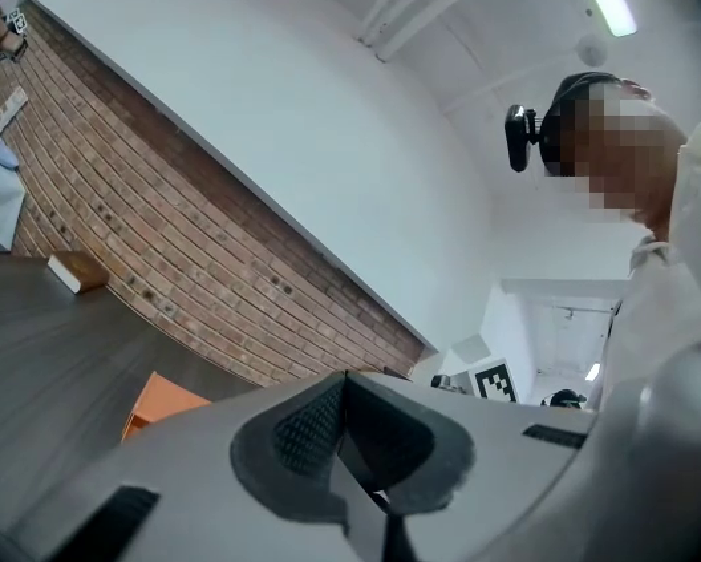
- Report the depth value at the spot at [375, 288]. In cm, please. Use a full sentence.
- Seen from the camera, the spot at [375, 288] lies at a depth of 96.2cm.
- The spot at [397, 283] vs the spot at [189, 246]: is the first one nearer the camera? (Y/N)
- N
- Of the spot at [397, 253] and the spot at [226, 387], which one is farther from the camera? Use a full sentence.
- Of the spot at [226, 387] and the spot at [397, 253], the one sitting further away is the spot at [397, 253].
